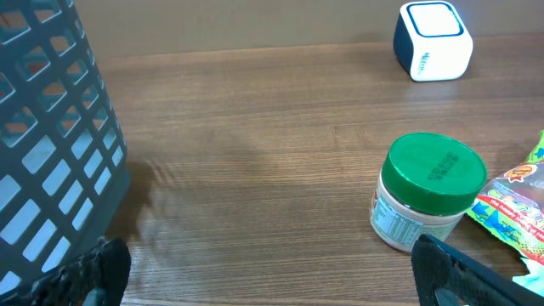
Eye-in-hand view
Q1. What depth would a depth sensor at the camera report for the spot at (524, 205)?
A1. approx. 23.6 centimeters

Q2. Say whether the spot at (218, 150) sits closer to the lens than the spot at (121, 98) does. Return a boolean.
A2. true

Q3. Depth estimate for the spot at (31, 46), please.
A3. approx. 17.7 centimeters

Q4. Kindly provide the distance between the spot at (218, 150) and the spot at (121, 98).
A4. approx. 23.9 centimeters

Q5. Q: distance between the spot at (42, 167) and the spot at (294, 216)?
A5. approx. 20.5 centimeters

